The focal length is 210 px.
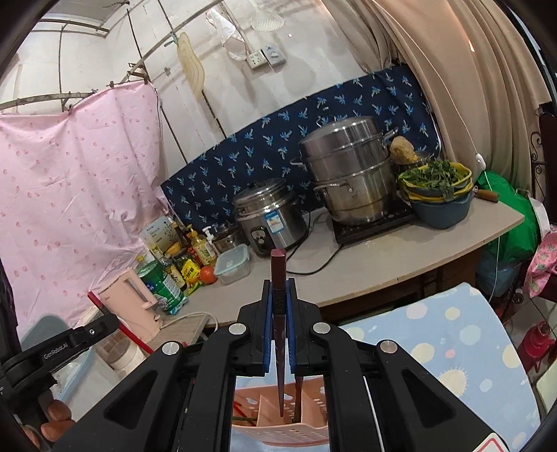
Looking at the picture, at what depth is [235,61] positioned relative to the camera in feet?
2.793

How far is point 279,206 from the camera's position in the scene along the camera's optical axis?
776 mm

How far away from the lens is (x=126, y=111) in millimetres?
800

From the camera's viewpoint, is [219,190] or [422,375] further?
[219,190]

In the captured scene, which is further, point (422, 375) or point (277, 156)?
point (277, 156)

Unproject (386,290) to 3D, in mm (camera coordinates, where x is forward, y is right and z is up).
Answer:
(583, 323, -172)

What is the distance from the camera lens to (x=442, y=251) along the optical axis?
1.441ft

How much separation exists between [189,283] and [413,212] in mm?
930

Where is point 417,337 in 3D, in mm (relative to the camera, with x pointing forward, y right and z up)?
(318, 265, -201)

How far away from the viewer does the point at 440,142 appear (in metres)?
0.679

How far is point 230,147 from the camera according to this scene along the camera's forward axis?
0.956 meters

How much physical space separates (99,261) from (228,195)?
0.716 meters

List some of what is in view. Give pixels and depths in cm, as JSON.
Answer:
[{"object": "upright chopstick", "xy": [279, 275], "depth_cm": 10.1}]

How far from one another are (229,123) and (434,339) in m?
1.194

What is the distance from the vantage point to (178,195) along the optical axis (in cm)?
112.4

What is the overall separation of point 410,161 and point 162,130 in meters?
1.296

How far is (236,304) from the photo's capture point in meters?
0.662

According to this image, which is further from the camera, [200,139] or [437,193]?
[200,139]
